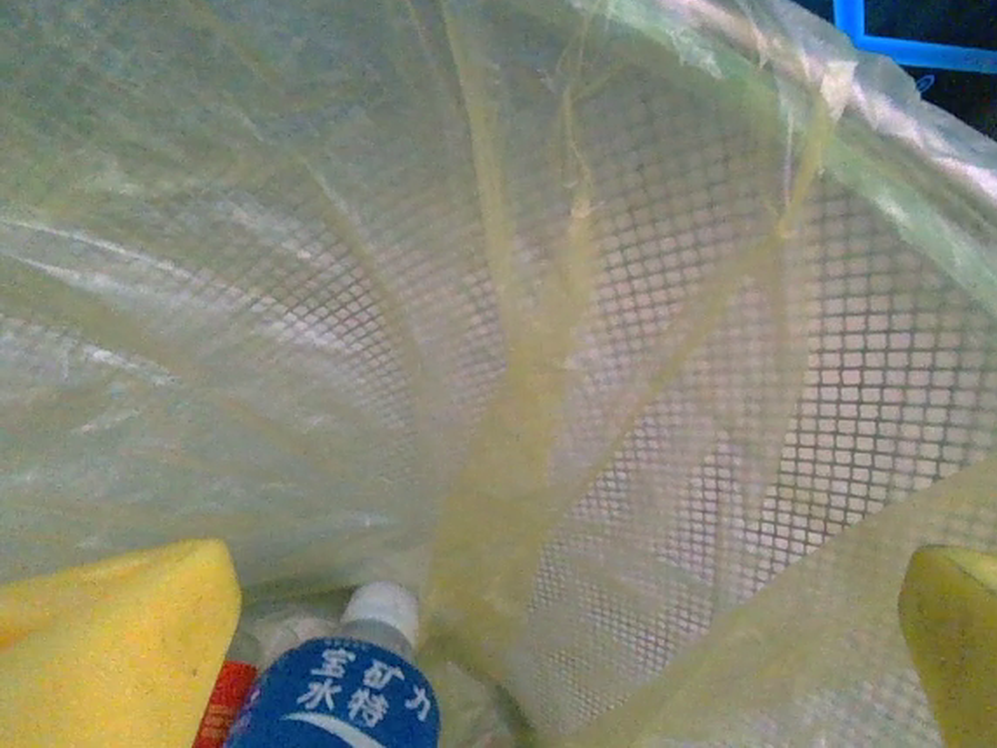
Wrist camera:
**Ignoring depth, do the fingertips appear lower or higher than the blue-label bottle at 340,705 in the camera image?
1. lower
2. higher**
2

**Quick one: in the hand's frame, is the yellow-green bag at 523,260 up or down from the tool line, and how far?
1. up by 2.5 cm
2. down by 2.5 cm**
1

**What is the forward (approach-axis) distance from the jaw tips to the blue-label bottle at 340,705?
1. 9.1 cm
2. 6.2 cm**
2

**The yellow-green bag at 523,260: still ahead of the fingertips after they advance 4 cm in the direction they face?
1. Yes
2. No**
1

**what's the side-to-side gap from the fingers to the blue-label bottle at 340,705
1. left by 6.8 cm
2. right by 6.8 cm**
1

